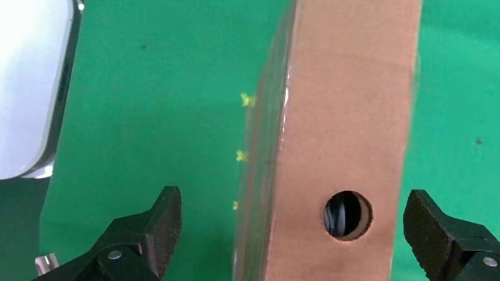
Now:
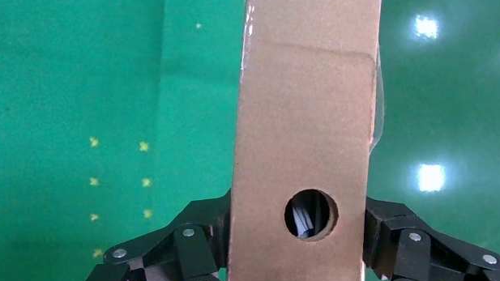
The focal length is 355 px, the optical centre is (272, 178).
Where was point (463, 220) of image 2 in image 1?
out of view
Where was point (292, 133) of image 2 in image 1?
moved
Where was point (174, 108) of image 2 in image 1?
hidden
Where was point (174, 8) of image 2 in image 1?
out of view
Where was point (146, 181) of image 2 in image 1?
hidden
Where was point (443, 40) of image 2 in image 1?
out of view
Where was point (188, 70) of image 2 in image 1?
hidden
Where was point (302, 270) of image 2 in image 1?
moved
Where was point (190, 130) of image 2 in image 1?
hidden
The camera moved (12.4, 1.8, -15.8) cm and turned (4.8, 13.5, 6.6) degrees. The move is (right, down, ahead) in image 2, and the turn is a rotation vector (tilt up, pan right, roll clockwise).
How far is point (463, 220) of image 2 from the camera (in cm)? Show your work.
Match in image 1: out of view, so can't triangulate
Estimated depth: about 61.1 cm
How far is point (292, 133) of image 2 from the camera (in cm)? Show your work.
Match in image 1: it moved, so can't triangulate
Estimated depth: about 13.0 cm
